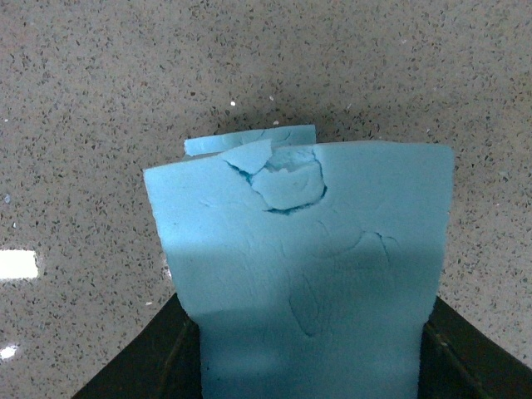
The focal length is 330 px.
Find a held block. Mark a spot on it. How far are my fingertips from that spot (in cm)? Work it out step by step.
Where the fingertips would meet: pixel (299, 264), depth ≈ 10.2 cm
Held block: pixel (302, 266), depth ≈ 6.7 cm
Forward = object depth - fingertip depth = 6.7 - 10.2 = -3.5 cm
Right of the fingertips ≈ -0.3 cm
Down from the fingertips ≈ -0.6 cm
Distance = sqrt(forward^2 + right^2 + down^2) = sqrt((-3.5)^2 + (-0.3)^2 + (-0.6)^2) = 3.6 cm
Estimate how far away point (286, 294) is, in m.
0.068
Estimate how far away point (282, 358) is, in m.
0.071
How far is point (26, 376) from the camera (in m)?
0.211
